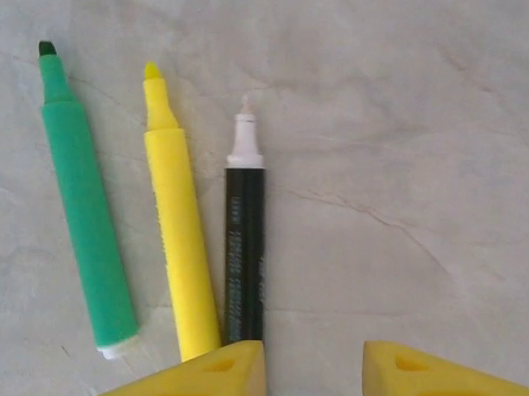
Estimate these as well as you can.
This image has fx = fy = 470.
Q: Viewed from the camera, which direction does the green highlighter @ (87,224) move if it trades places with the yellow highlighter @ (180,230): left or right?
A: right
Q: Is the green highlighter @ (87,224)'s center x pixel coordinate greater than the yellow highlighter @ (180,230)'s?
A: no
